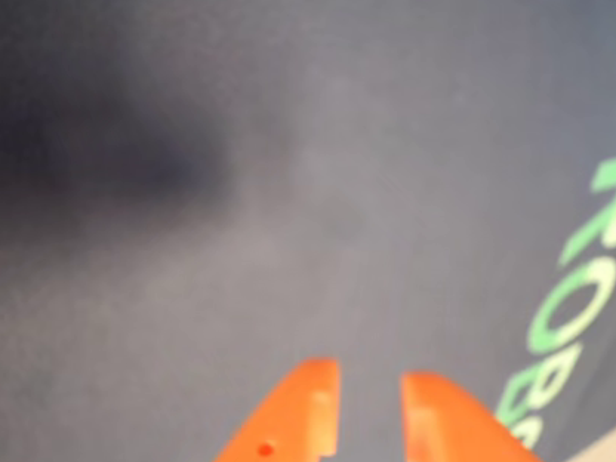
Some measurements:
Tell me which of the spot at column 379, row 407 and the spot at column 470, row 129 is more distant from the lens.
The spot at column 379, row 407
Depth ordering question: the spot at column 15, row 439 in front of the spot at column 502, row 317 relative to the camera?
Yes
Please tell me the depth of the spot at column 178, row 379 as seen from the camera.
16.0 centimeters
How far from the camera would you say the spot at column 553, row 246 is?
23.9 centimeters
